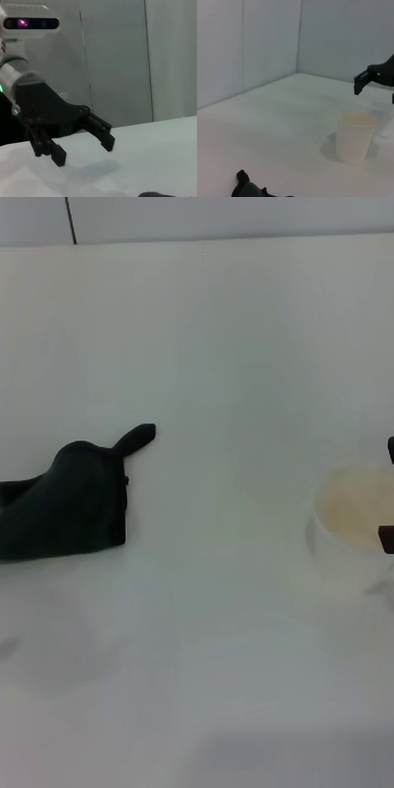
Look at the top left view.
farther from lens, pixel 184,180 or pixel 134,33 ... pixel 134,33
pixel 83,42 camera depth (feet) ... 6
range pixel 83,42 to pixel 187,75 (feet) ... 2
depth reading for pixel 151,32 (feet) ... 6
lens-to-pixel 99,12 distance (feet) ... 6
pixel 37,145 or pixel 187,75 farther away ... pixel 187,75
